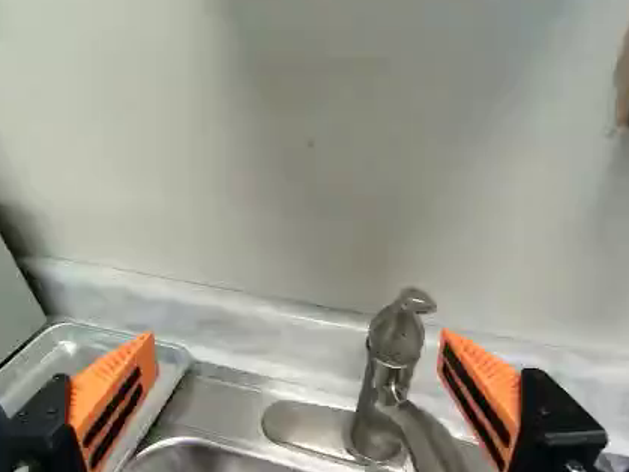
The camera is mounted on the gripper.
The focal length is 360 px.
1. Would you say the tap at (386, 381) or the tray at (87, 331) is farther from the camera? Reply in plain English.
As for the tap at (386, 381) and the tray at (87, 331), the farther away is the tray.
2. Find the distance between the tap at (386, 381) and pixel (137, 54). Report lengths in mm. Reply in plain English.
The vector from the tap at (386, 381) to pixel (137, 54) has a length of 382 millimeters.
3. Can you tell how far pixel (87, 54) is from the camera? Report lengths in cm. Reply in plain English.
The estimated depth of pixel (87, 54) from the camera is 35.4 centimeters.
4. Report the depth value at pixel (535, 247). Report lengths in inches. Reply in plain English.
In camera coordinates, pixel (535, 247) has a depth of 14.1 inches.
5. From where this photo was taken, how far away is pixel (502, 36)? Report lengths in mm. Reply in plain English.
Looking through the camera, pixel (502, 36) is about 281 millimeters away.
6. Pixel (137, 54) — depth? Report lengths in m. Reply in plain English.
Pixel (137, 54) has a depth from the camera of 0.344 meters.
